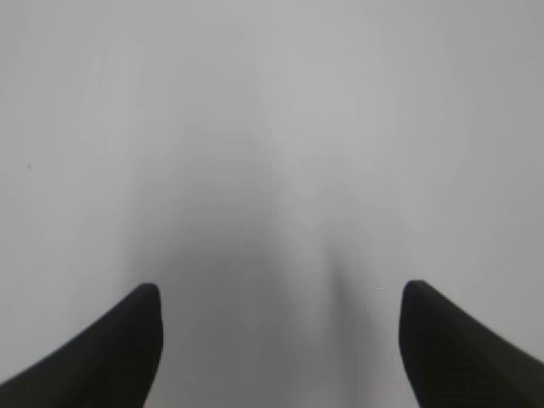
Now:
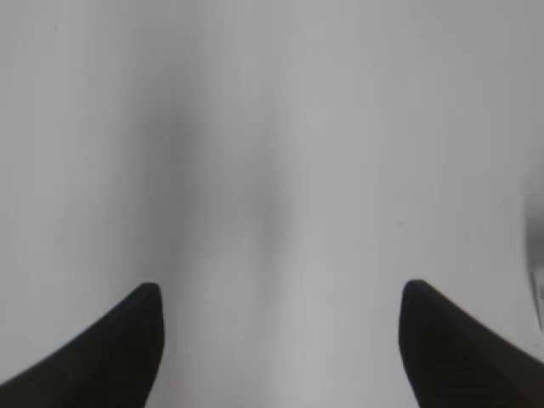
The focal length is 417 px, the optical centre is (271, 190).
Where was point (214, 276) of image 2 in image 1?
out of view
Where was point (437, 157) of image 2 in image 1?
out of view
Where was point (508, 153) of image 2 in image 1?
out of view
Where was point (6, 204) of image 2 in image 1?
out of view
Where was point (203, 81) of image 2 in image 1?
[183, 204]
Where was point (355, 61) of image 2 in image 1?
[385, 133]
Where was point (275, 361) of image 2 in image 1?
out of view
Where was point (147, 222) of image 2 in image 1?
out of view
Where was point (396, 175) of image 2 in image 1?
[504, 282]
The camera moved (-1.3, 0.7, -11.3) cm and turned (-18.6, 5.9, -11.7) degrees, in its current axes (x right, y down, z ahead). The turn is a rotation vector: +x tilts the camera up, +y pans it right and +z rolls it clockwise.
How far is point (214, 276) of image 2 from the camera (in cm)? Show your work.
In image 1: out of view, so can't triangulate
Estimated depth ≈ 32.5 cm
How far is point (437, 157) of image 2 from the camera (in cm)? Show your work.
In image 1: out of view, so can't triangulate
Estimated depth ≈ 33.6 cm
